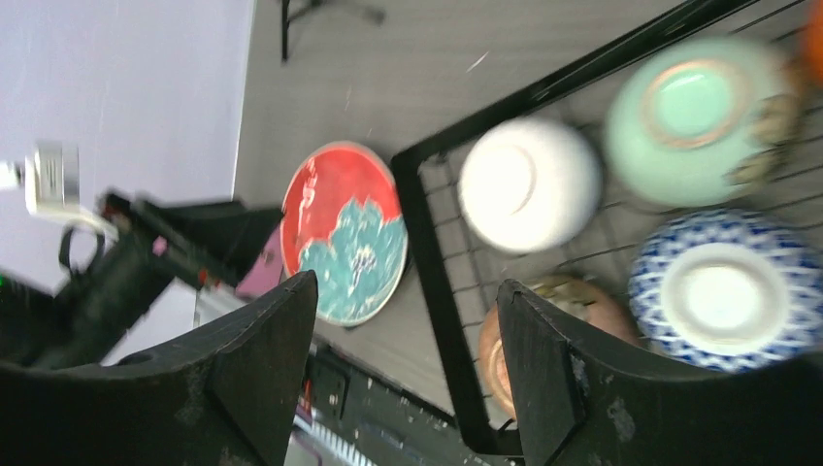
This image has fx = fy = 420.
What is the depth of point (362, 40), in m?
0.53
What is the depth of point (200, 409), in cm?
6.9
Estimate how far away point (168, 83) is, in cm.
66.6
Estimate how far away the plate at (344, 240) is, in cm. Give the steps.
Physical size ≈ 21.7 cm
Opposite edges: (324, 146), (360, 323)
Size in the image = √((360 − 324)² + (323 − 146)²) = 181 px
Depth = focal length × physical size ÷ size in the image = 420 × 21.7 ÷ 181 = 50.4 cm
